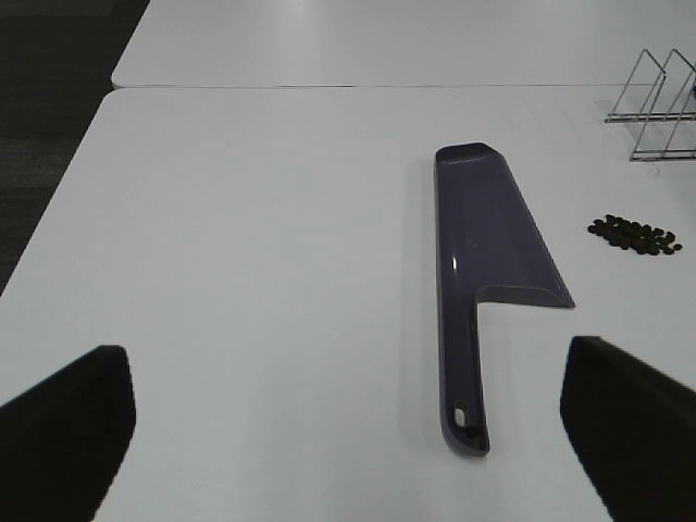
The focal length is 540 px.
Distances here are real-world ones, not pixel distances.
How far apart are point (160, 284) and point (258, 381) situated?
12.8cm

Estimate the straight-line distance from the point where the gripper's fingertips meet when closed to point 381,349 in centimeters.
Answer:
30.5

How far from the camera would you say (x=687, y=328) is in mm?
439

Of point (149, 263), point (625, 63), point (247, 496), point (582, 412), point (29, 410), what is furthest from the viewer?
point (625, 63)

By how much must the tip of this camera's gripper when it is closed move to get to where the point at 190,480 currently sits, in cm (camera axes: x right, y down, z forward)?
(-10.1, 12.7, 23.2)

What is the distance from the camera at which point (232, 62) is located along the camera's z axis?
69.5 centimetres

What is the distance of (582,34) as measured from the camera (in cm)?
76.2

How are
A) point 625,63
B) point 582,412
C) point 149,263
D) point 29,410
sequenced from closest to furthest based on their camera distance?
point 29,410, point 582,412, point 149,263, point 625,63

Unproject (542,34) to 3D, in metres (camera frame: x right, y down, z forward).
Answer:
(0.275, -0.285, 0.759)

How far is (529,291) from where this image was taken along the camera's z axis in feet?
1.487

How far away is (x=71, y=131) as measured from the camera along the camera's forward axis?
1924 mm

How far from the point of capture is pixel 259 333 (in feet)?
1.400

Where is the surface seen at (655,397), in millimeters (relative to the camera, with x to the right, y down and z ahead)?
(52, 27, 91)

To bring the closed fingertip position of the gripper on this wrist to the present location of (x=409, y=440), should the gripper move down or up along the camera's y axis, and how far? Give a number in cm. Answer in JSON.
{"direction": "down", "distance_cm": 10.9}

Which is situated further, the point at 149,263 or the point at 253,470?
the point at 149,263

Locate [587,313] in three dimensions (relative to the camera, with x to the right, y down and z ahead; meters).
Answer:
(0.199, 0.063, 0.446)

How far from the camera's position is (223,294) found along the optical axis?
451 mm

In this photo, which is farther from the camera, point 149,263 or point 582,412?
point 149,263

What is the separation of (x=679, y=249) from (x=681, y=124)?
210 millimetres

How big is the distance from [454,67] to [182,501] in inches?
22.78

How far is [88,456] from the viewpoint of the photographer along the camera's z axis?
3.97 inches

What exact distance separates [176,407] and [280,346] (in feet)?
0.279

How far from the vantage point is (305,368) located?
0.408 m

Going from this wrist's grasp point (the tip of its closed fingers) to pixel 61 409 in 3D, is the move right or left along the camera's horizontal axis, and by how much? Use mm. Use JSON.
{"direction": "left", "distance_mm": 48}

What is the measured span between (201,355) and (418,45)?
20.48 inches

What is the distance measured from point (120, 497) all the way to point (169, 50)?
1.831ft
